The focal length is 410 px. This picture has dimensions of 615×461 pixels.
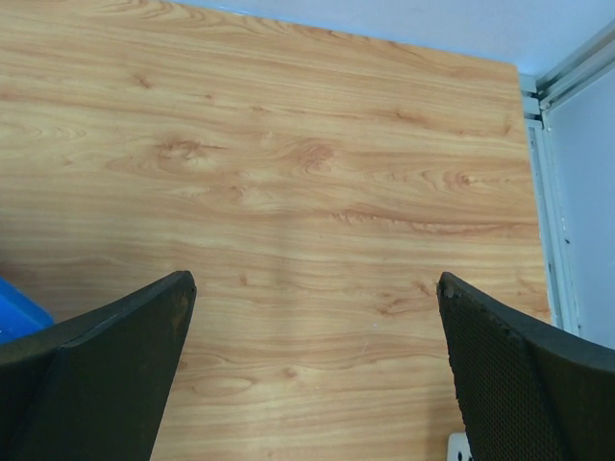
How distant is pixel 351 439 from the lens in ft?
1.085

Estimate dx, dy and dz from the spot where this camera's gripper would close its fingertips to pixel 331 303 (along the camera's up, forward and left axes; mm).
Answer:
(-44, 205, -19)

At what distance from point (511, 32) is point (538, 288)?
0.267 metres

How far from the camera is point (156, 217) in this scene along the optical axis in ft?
1.119

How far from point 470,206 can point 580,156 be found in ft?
0.572

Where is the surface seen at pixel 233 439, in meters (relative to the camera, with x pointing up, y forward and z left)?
(-0.157, 0.314, 0.056)

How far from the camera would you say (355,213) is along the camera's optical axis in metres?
0.379

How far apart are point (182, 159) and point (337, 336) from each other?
200mm

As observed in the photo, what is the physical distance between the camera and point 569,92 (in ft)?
1.548

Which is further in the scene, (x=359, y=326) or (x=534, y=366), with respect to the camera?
(x=359, y=326)

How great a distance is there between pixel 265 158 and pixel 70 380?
0.999 ft

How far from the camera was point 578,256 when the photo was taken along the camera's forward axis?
460 mm

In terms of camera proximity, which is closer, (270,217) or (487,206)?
(270,217)

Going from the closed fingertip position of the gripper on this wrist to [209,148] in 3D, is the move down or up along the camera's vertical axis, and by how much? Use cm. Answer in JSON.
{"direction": "up", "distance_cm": 9.0}

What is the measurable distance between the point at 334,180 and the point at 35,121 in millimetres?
251

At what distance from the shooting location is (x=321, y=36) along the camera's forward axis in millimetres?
418

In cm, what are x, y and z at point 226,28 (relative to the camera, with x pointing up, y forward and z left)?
(19.4, 39.7, 7.7)

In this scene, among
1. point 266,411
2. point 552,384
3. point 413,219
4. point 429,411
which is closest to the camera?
point 552,384

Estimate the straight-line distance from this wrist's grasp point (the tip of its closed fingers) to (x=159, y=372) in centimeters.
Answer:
5.7

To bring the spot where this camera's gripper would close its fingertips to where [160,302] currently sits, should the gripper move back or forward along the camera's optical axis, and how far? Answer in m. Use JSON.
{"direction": "back", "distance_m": 0.024}

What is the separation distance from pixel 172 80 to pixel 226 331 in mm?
225

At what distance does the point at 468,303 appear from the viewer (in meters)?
0.112

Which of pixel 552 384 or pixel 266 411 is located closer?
pixel 552 384

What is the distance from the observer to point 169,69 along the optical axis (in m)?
0.374

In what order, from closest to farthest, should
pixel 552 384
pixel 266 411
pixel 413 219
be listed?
pixel 552 384 → pixel 266 411 → pixel 413 219

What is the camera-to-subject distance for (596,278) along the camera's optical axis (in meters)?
0.437

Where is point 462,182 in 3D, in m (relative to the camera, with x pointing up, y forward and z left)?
(0.048, 0.412, -0.158)
